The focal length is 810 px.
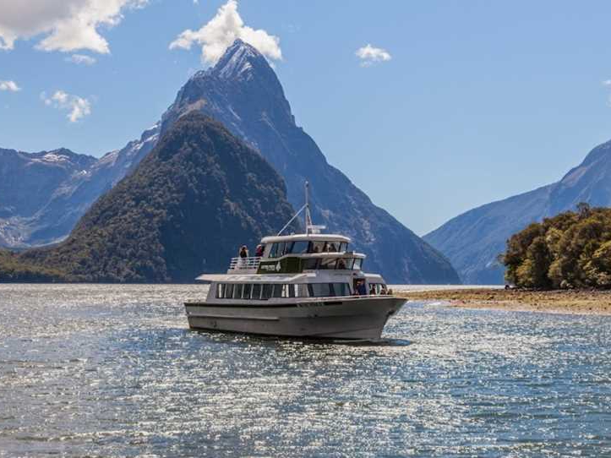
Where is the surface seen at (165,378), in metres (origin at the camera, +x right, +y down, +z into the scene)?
(-7.50, 8.03, 43.34)

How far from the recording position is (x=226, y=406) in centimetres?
3455

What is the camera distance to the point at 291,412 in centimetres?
3322

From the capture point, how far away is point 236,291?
229ft

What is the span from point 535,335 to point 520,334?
2.30m

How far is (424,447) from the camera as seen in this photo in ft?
88.6

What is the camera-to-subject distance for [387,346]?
2342 inches

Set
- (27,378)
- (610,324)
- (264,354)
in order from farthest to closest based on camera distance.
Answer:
1. (610,324)
2. (264,354)
3. (27,378)

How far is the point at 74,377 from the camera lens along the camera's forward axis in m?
44.3

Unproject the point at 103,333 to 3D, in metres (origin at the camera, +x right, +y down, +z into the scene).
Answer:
(-18.68, 9.66, 74.91)

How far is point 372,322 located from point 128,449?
35.4 m

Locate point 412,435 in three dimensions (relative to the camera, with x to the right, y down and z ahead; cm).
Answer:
(382, 736, 2889)

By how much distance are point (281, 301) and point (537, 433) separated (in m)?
35.1

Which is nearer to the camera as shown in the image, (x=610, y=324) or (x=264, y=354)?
(x=264, y=354)

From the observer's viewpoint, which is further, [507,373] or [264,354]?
[264,354]

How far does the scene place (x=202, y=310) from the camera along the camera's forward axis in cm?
7402

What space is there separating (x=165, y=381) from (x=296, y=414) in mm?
11837

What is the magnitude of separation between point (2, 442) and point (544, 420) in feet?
65.7

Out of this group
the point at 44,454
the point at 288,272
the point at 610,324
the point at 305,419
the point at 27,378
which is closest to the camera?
the point at 44,454

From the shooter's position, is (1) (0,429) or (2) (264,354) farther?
(2) (264,354)

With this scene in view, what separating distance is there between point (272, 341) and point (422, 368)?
58.7 ft

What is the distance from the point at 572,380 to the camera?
41814mm

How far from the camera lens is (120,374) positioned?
4533 centimetres
